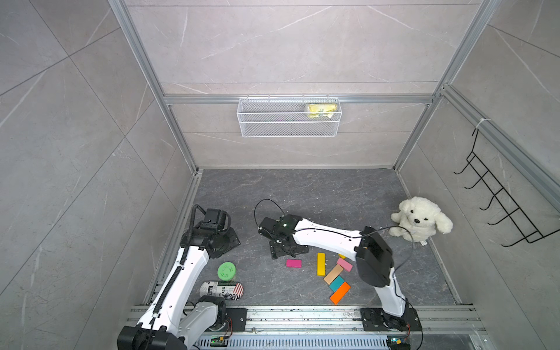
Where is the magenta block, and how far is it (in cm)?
(293, 263), 87.4 cm
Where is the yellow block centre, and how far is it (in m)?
(320, 260), 0.878 m
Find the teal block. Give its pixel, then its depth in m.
(338, 283), 0.823 m
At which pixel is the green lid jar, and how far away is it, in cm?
(226, 270), 82.0 cm
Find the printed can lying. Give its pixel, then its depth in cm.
(233, 291), 78.2 cm
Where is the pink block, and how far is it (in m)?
(342, 262), 0.875 m
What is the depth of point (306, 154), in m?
1.20
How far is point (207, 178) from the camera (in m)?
1.20
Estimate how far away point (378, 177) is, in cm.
119.5
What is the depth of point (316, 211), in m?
1.05
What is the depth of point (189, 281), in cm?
46.8
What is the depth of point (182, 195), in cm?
117.5
